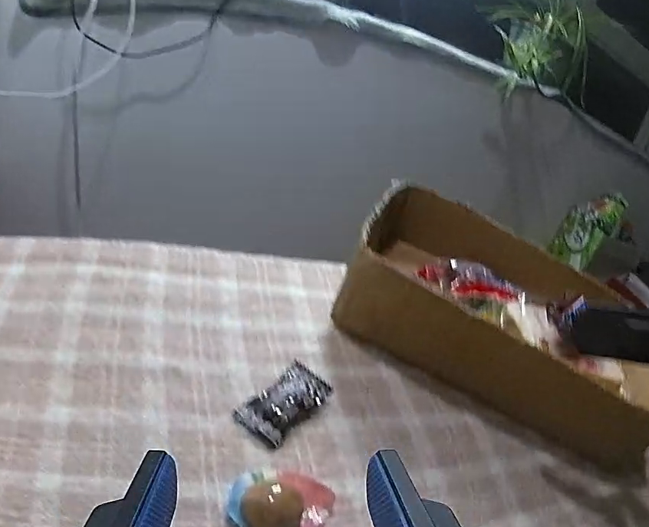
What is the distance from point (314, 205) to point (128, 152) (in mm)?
313

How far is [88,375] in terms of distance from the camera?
215mm

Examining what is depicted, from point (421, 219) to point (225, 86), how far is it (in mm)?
383

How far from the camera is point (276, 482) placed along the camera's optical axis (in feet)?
0.61

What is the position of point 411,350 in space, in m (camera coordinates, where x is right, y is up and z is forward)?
(0.056, -0.055, 0.296)

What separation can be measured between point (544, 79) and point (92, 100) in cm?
75.6

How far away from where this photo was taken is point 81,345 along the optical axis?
0.23 metres

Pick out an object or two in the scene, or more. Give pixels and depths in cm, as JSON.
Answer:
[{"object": "dark packet", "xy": [283, 403], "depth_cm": 23.3}, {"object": "round wrapped sweet", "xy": [279, 509], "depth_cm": 17.4}]

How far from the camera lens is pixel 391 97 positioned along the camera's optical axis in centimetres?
72.0

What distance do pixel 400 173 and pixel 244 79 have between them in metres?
0.31

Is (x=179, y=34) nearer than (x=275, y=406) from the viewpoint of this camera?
No

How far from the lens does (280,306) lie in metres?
0.31

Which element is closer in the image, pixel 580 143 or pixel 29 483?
pixel 29 483

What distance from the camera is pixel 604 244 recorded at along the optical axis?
87.9cm

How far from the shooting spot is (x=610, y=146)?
87.4cm

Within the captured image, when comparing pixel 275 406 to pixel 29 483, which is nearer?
pixel 29 483

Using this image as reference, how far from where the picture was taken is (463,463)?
0.813ft

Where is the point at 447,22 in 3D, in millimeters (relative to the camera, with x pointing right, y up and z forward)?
(218, 420, 723)
